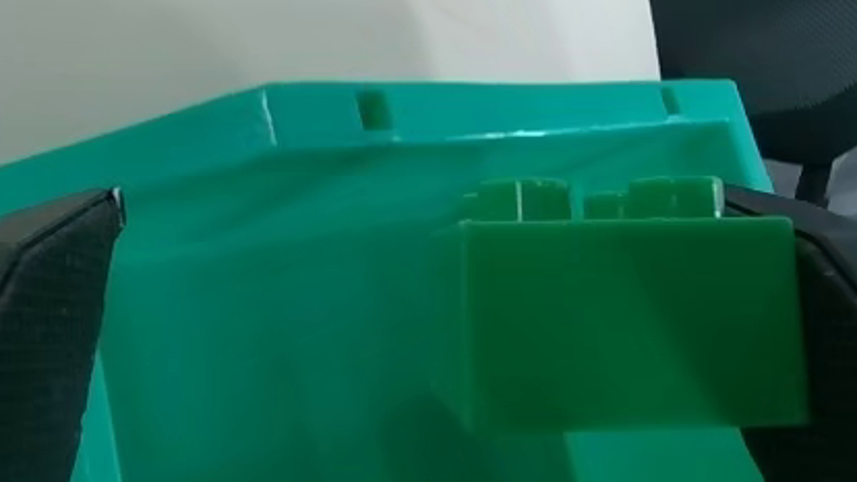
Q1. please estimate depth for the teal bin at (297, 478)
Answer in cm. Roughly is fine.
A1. about 19 cm

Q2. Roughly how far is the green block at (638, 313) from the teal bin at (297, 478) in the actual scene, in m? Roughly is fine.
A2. about 0.13 m

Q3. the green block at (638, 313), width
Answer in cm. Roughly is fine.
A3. about 3 cm

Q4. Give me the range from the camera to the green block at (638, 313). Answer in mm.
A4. about 79 mm

